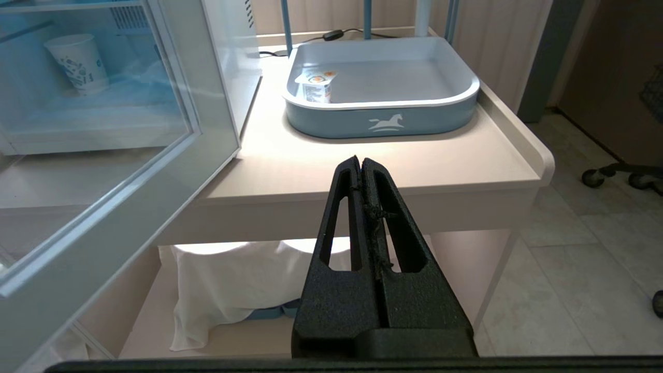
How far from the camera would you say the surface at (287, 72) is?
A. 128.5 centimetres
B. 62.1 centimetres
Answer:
B.
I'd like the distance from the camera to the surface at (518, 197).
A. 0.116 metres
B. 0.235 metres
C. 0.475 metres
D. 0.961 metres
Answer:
C.
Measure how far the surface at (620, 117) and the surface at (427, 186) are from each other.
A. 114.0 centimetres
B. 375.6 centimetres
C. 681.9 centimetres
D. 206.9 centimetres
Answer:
D.
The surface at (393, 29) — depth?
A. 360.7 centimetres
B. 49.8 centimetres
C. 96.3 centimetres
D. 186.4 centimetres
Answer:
C.
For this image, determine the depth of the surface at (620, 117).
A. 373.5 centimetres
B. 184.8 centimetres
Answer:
B.
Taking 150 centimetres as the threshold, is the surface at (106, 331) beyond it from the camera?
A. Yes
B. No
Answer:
B.
